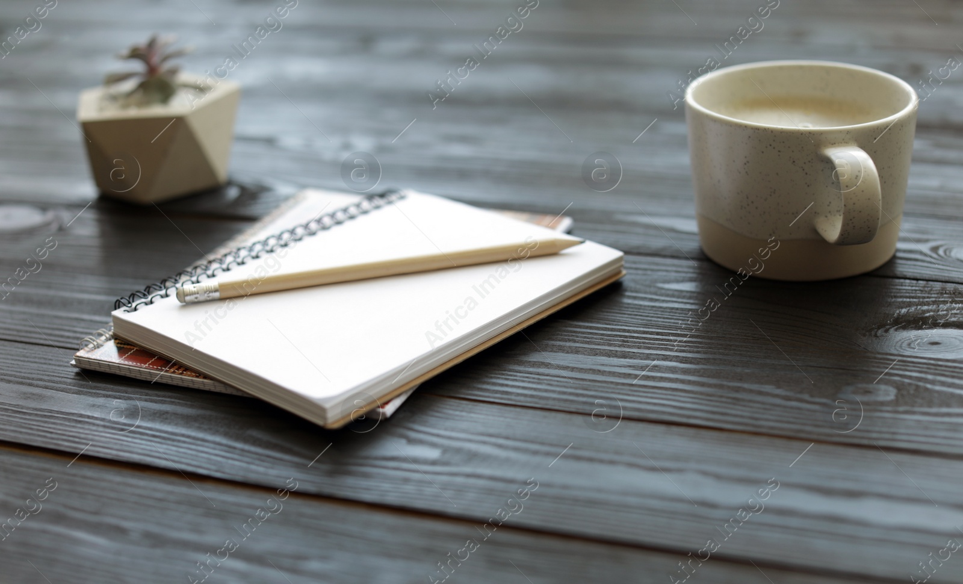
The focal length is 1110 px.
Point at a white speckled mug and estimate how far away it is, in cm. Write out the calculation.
Location: (799, 167)
Edge pixels: (691, 157), (907, 174)
Size in the image = √((907 − 691)² + (174 − 157)²) = 217 px
Real size ≈ 8.7 cm
Depth = focal length × real size ÷ size in the image = 1110 × 8.7 ÷ 217 = 44.5 cm
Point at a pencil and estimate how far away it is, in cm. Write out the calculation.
Location: (367, 272)
Edge pixels: (179, 295), (581, 240)
Size in the image = √((581 − 179)² + (295 − 240)²) = 406 px
Real size ≈ 16.1 cm
Depth = focal length × real size ÷ size in the image = 1110 × 16.1 ÷ 406 = 44.0 cm
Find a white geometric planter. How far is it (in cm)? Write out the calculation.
Location: (160, 142)
Edge pixels: (86, 152), (233, 133)
Size in the image = √((233 − 86)² + (152 − 133)²) = 148 px
Real size ≈ 7.6 cm
Depth = focal length × real size ÷ size in the image = 1110 × 7.6 ÷ 148 = 57.0 cm
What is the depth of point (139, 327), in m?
0.42
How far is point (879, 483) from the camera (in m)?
0.36
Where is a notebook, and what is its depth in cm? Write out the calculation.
Location: (370, 314)
Edge pixels: (120, 338), (620, 253)
Size in the image = √((620 − 120)² + (338 − 253)²) = 507 px
Real size ≈ 19.3 cm
Depth = focal length × real size ÷ size in the image = 1110 × 19.3 ÷ 507 = 42.3 cm
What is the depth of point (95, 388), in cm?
42.0
